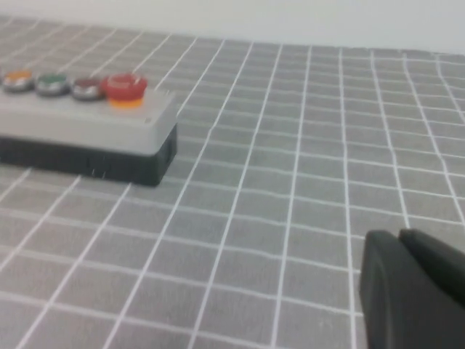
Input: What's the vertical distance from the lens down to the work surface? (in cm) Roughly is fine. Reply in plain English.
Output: It's 23 cm up.
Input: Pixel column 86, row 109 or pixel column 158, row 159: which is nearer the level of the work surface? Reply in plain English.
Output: It's pixel column 158, row 159.
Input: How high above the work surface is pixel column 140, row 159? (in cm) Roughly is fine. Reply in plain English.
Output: Its height is 3 cm.
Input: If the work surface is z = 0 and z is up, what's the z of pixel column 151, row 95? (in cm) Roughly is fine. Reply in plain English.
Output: It's 7 cm up.
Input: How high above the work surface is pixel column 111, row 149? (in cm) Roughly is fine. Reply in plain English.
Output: It's 3 cm up.
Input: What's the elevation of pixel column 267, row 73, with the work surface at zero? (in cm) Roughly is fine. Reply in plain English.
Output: It's 0 cm up.
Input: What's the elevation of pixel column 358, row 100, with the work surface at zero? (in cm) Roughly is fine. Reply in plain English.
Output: Its height is 0 cm.
